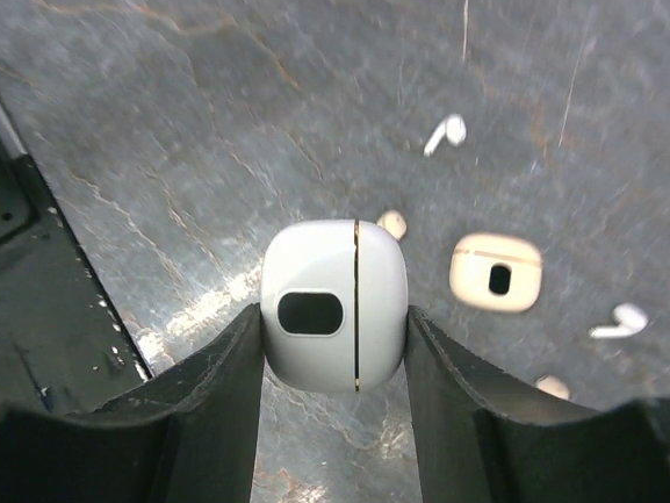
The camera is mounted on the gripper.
Note to self: check how much farther pixel (442, 325) is from the camera than pixel (466, 450). Tell me briefly.
0.207 m.
How far from pixel (442, 325) is pixel (612, 234)? Tell me briefly.
That's roughly 0.126 m.
Where along the depth axis is pixel (612, 234), counting from the camera? Tell me briefly.
0.288 m.
Which object lies further away from the lens, pixel (167, 396) or pixel (206, 33)? Tell me briefly.
The farther one is pixel (206, 33).
Find the distance between pixel (384, 406) and the camera. Tell me briefly.
Approximately 0.274 m.
What is the distance between the camera and pixel (177, 55)? Tell me briefly.
Close to 0.329 m.
Estimate, in the real 3D scene, the distance from pixel (177, 55) to pixel (466, 450). Tell me briefly.
It comes to 0.338 m.
Pixel (206, 33) from pixel (167, 396), distance? Tell me briefly.
Roughly 0.320 m in a straight line.
